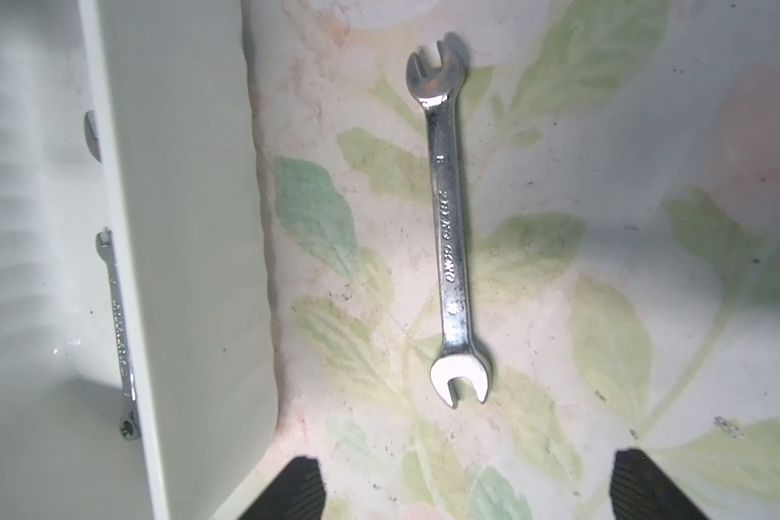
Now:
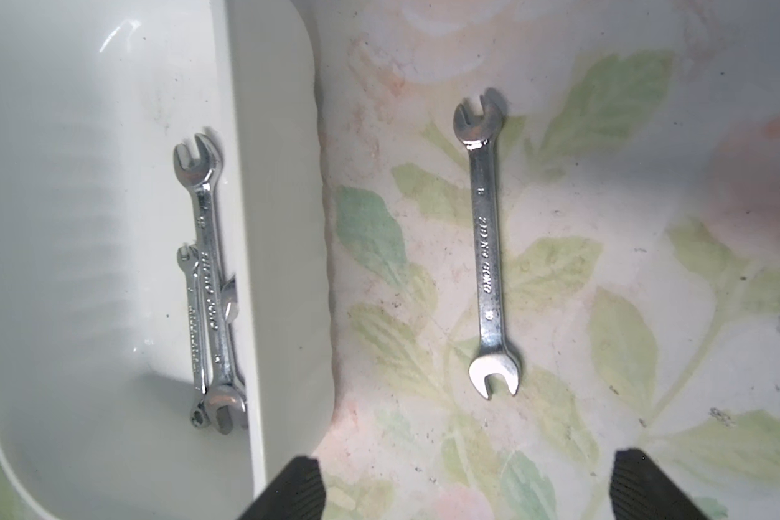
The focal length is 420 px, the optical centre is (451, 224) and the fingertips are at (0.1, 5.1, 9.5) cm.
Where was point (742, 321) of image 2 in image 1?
[754, 312]
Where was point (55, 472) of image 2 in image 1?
out of view
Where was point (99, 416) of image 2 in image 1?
[8, 429]
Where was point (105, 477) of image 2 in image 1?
[9, 503]
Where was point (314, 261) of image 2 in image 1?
[246, 246]
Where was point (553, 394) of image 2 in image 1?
[529, 401]
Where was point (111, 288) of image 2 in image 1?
[24, 281]
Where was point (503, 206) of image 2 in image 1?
[468, 177]
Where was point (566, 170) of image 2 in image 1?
[543, 132]
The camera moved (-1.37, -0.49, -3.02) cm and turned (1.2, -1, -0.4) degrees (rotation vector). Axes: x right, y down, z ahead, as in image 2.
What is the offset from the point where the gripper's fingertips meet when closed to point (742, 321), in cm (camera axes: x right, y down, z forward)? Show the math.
In image 1: (754, 312)
Lens distortion: small
Without the rotation = (754, 312) rotated by (-1.2, 1, 0.4) degrees = (766, 325)
Shift in x = 766 − 742 = 24 px
Pixels from centre = 766 − 451 = 315 px
Depth = (focal length × move right − pixels from centre × move ahead) / shift = (420 × (-1.37) − 315 × (-3.02)) / 24 = (-575.4 − (-951.3)) / 24 = 375.9 / 24 = 15.7 cm
Right of the camera ≈ 10.9 cm
Down from the camera ≈ 3.3 cm
From the fingertips = (right, down, depth) − fingertips = (10.9, 3.3, 15.7) − (0.1, 5.1, 9.5) = (10.8, -1.8, 6.2) cm
Between the fingers? no
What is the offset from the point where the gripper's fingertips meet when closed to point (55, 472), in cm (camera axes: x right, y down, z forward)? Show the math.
In image 1: out of view, so can't triangulate
Estimated depth ≈ 20.6 cm
Right of the camera ≈ -19.5 cm
Down from the camera ≈ 11.4 cm
From the fingertips = (right, down, depth) − fingertips = (-19.5, 11.4, 20.6) − (0.1, 5.1, 9.5) = (-19.6, 6.3, 11.1) cm
Between the fingers? no
